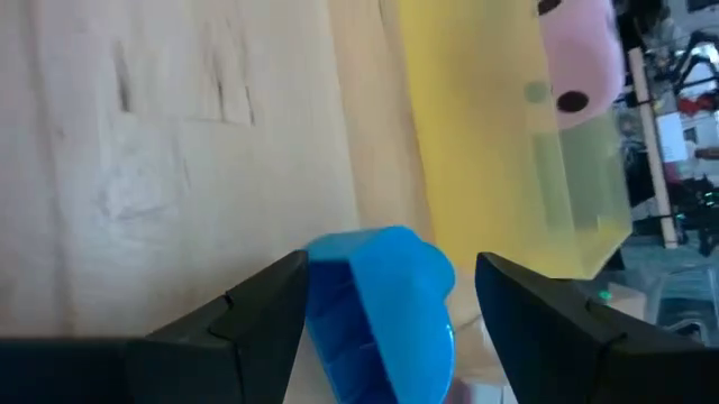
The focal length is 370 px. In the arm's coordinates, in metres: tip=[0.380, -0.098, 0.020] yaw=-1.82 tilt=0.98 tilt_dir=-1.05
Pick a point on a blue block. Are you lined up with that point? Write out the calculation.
Blue block: at (382, 303)
Spot straight below the gripper: (382, 266)
Gap right in the image ≈ 0.000 m
Gap up in the image ≈ -0.010 m
Image right, in the arm's axes = (cos(yaw), sin(yaw)) = (cos(-1.82), sin(-1.82)) = (-0.247, -0.969)
Image up, in the arm's axes = (-sin(yaw), cos(yaw)) = (0.969, -0.247)
Move = gap right · image right + gap up · image up = 0.000 · (-0.247, -0.969) + (-0.010) · (0.969, -0.247) = (-0.010, 0.002) m
New position = tip + move = (0.380, -0.098) + (-0.010, 0.002) = (0.370, -0.096) m
Distance to move = √((-0.010)² + 0.002²) = 0.010 m
Lined up (within 0.02 m)? 0.010 < 0.02, so yes
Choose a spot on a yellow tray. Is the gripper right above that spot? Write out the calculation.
Yellow tray: at (506, 147)
Spot straight below the gripper: (382, 266)
Gap right in the image ≈ 0.062 m
Gap up in the image ≈ 0.055 m
Image right, in the arm's axes = (cos(yaw), sin(yaw)) = (cos(-1.82), sin(-1.82)) = (-0.247, -0.969)
Image up, in the arm's axes = (-sin(yaw), cos(yaw)) = (0.969, -0.247)
Move = gap right · image right + gap up · image up = 0.062 · (-0.247, -0.969) + 0.055 · (0.969, -0.247) = (0.038, -0.074) m
New position = tip + move = (0.380, -0.098) + (0.038, -0.074) = (0.418, -0.172) m
Distance to move = √(0.038² + (-0.074)²) = 0.083 m
Lined up (within 0.02 m)? 0.083 ≥ 0.02, so no
